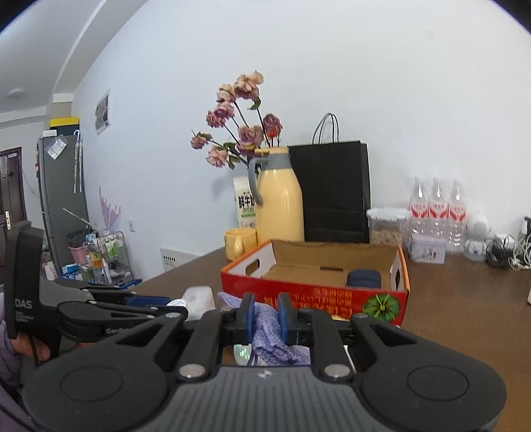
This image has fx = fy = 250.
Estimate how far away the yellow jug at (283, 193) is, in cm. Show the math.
Real size ≈ 13.3 cm
Edge pixels: (254, 198), (301, 191)
Size in the image = √((301 − 254)² + (198 − 191)²) = 48 px
Distance from the camera = focal length × real size ÷ size in the image = 250 × 13.3 ÷ 48 = 69.3 cm
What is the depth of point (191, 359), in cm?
6.1
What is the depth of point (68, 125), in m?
1.966
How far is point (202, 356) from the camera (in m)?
0.062
